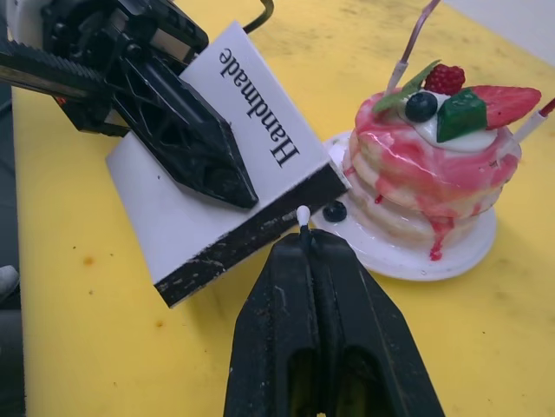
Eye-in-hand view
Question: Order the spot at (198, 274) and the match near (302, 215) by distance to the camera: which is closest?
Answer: The match near (302, 215)

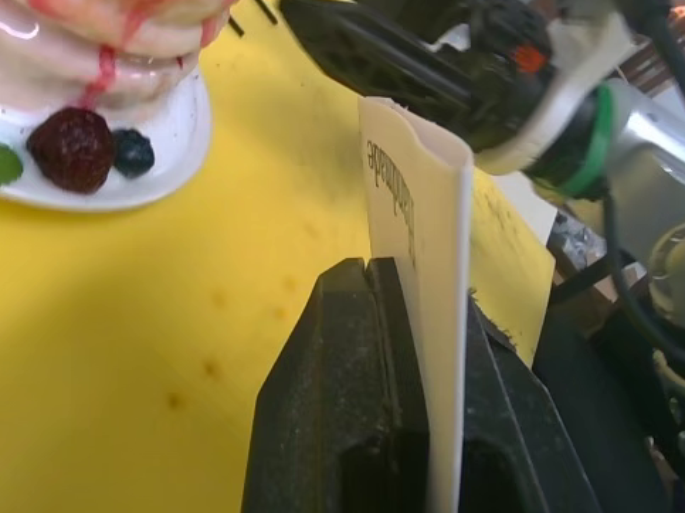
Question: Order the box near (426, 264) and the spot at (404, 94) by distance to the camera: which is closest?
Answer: The box near (426, 264)

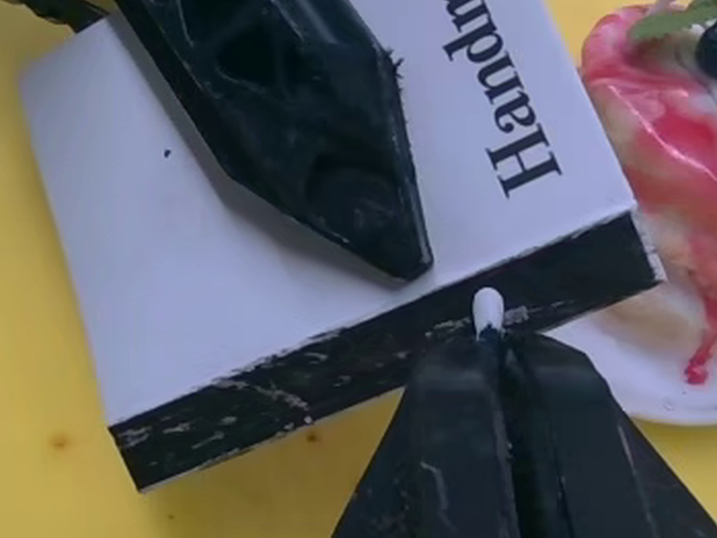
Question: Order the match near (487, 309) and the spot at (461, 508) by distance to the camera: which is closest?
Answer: The spot at (461, 508)

